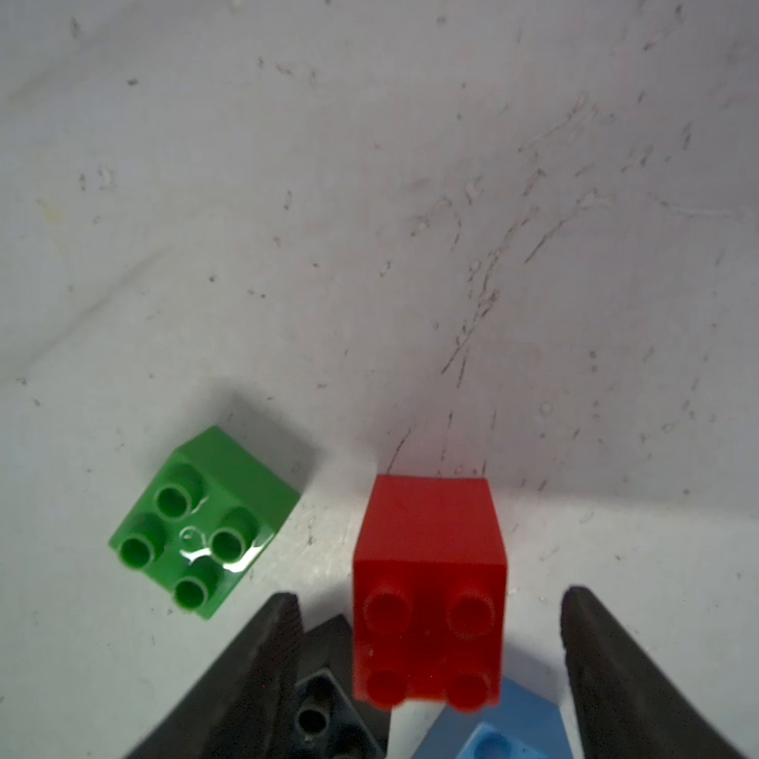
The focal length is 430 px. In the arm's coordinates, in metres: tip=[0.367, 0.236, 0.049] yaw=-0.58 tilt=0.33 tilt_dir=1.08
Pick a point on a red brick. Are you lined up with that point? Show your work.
Red brick: pixel (428, 592)
Where the gripper would land: (429, 614)
Error right in the image ≈ 0.000 m
Error up in the image ≈ 0.009 m
Image right, in the arm's axes = (cos(yaw), sin(yaw)) = (cos(-0.58), sin(-0.58)) = (0.836, -0.548)
Image up, in the arm's axes = (-sin(yaw), cos(yaw)) = (0.548, 0.836)
Move = error right × image right + error up × image up = 0.000 × (0.836, -0.548) + 0.009 × (0.548, 0.836) = (0.005, 0.008) m
Goal = tip + move = (0.367, 0.236) + (0.005, 0.008) = (0.372, 0.244) m
Distance to move = √(0.005² + 0.008²) = 0.009 m
Lined up (within 0.02 m)? 0.009 < 0.02, so yes
